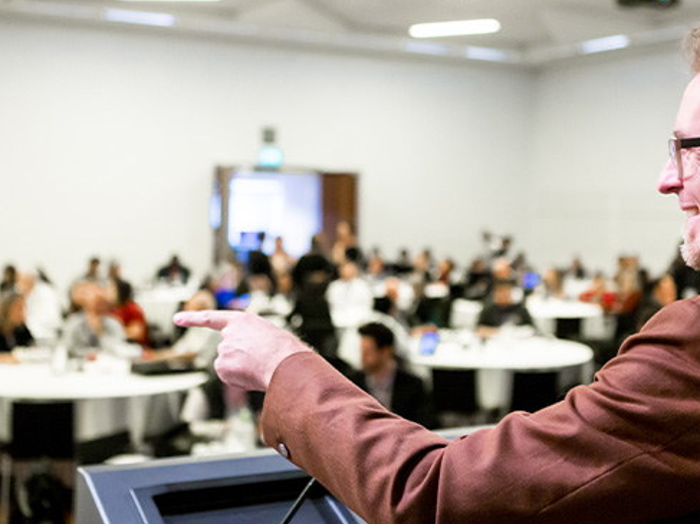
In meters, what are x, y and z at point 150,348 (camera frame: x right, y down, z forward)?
(-1.75, 0.76, 7.76)

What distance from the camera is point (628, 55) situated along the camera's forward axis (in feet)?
47.3

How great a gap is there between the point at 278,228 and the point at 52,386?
9307 mm

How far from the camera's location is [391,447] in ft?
2.37

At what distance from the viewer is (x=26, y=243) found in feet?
42.0

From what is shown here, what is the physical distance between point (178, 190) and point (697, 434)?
13423 millimetres

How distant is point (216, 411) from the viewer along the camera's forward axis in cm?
494

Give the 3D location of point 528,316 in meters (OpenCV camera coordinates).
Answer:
(1.53, 0.47, 7.54)

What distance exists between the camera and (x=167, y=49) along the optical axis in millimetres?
13531

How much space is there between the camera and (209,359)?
5534 millimetres

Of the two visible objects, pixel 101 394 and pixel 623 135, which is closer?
pixel 101 394

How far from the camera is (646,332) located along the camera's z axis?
70 cm

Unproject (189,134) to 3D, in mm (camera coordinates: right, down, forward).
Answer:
(-2491, -1981, 13704)

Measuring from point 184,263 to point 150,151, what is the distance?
1796 mm

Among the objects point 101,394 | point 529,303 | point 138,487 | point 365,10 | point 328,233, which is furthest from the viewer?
point 328,233

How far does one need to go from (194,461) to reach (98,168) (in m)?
12.6

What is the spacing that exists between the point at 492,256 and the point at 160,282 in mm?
6331

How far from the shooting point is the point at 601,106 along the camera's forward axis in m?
15.1

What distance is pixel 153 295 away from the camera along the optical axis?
10.5 meters

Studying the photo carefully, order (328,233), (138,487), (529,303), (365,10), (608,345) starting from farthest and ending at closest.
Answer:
1. (328,233)
2. (365,10)
3. (529,303)
4. (608,345)
5. (138,487)

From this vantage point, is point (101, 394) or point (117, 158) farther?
point (117, 158)

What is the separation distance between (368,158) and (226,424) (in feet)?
35.1
